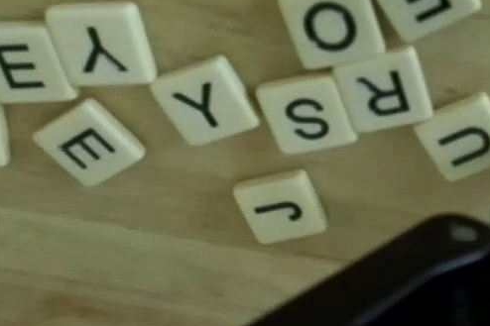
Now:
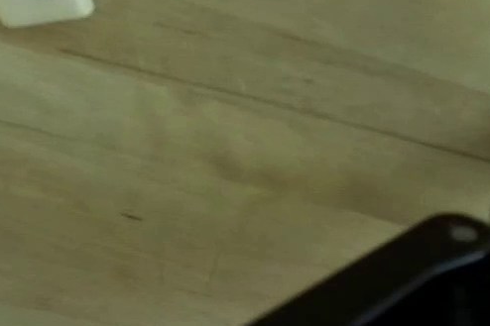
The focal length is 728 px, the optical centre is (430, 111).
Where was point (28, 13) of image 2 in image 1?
[279, 233]
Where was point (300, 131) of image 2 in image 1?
hidden
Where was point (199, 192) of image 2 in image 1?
out of view
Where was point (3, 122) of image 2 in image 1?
[245, 307]
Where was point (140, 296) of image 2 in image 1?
out of view
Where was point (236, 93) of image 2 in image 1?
hidden
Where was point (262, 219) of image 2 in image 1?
out of view
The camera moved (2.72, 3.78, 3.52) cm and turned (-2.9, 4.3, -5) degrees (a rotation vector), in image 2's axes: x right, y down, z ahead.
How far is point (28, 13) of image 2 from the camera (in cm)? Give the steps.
In image 1: (279, 233)
Lens distortion: small
Corrected for the turn = (279, 233) rotated by (2.9, -4.3, 5) degrees = (214, 181)
Parallax in x = 214 − 28 = 186 px
Pixels from centre = 214 − 430 = -216 px
Depth = (focal length × move right − pixels from centre × move ahead) / parallax = (728 × 2.72 − (-216) × 3.52) / 186 = (1980.16 − (-760.32)) / 186 = 2740.48 / 186 = 14.7 cm
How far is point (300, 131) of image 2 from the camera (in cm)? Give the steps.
In image 1: hidden, so can't triangulate
Estimated depth ≈ 17.2 cm
